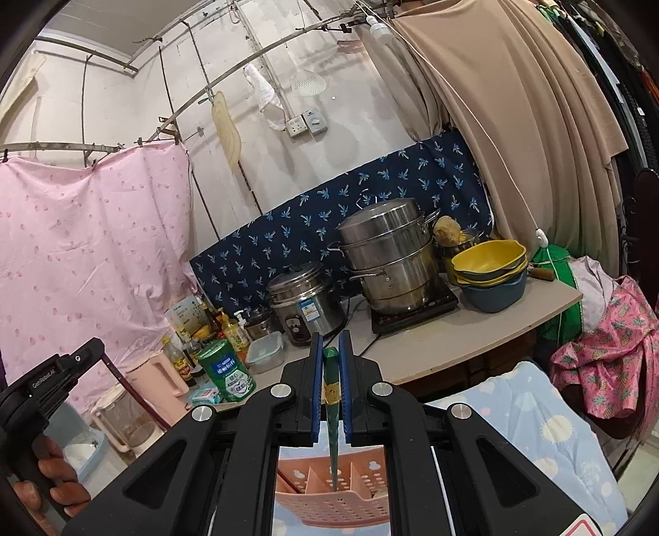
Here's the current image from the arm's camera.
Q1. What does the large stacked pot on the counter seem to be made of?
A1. It seems to be made of shiny metal, likely stainless steel.

Q2. Need depth of the clothes rail at (230, 81) from the camera. Roughly is fine.
A2. The camera is 101 centimetres from the clothes rail at (230, 81).

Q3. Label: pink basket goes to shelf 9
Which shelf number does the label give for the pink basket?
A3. Shelf 9

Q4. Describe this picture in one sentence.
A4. A gripper holds a thin green and tan item above a pink plastic basket, in a cluttered room with pots and bottles on a counter and cloths hanging from rails.

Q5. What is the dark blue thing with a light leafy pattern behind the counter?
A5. It is a piece of patterned cloth hung against the wall.

Q6. I want to know how far the spot at (491, 99) is from the camera. Roughly is fine.
A6. The depth is 66 centimetres.

Q7. Distance of the spot at (434, 114) from the lens? Roughly is fine.
A7. 86 centimetres or so.

